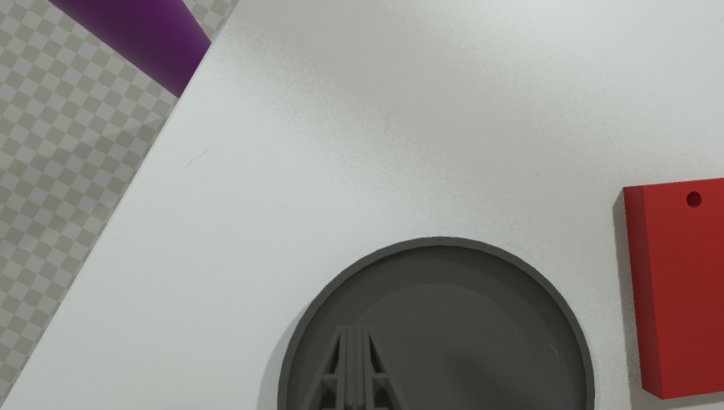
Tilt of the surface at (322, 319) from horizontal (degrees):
30°
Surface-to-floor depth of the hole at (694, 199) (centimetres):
0.7 centimeters
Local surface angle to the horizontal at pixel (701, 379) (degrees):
0°
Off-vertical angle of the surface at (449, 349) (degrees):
90°
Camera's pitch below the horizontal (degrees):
85°
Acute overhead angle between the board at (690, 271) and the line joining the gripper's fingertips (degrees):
85°
